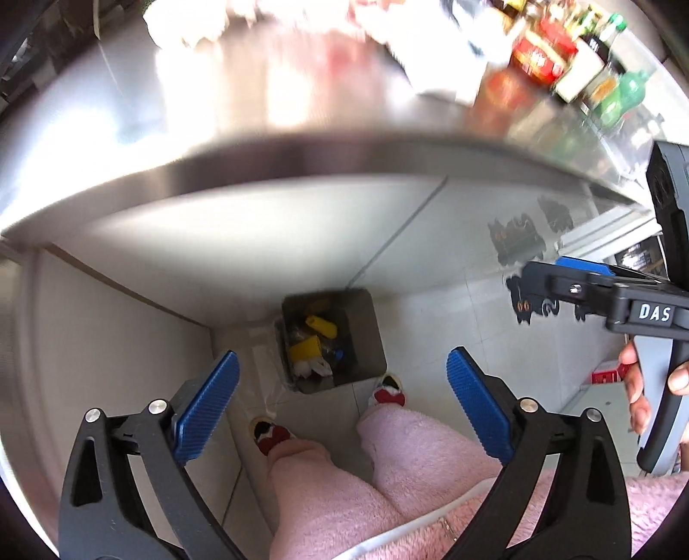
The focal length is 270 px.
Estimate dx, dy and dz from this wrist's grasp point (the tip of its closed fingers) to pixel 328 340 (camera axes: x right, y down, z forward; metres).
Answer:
(-0.043, 0.127, 0.546)

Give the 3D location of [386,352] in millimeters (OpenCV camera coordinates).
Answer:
(145, 262, 907)

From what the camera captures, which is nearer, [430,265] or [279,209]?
[279,209]

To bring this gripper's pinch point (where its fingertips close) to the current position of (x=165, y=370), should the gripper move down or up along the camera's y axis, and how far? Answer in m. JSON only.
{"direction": "down", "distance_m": 0.123}

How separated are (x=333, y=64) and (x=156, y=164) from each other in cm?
11.1

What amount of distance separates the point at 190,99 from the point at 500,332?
4.202 ft

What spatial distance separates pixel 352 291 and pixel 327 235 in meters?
0.35

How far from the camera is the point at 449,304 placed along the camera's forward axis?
101.9cm

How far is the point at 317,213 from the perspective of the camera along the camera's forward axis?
9.09 inches

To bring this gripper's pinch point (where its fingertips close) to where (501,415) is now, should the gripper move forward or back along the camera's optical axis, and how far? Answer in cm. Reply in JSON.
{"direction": "back", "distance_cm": 7.1}

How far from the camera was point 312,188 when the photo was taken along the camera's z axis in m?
0.19

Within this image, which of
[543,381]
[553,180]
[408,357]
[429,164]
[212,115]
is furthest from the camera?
[543,381]

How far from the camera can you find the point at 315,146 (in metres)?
0.10

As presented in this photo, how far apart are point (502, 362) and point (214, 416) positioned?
1251 mm

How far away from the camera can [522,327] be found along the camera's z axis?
1.09m

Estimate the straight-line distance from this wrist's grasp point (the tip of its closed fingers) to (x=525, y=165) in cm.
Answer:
17.8

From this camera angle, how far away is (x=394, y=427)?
1.699 ft

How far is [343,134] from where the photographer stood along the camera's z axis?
10.3 centimetres

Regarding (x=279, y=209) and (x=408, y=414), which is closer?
(x=279, y=209)

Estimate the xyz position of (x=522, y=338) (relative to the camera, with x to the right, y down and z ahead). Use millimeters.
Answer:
(875, 298, 1073)

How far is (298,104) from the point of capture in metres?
0.10

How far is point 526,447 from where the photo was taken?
0.04 m

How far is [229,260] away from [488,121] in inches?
11.30

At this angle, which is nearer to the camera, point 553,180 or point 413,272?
point 553,180

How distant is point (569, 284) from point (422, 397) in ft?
3.01

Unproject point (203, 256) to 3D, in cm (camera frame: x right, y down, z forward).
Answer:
(-15.3, -2.4, 25.6)

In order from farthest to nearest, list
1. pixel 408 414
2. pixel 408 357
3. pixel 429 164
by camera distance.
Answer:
pixel 408 357, pixel 408 414, pixel 429 164
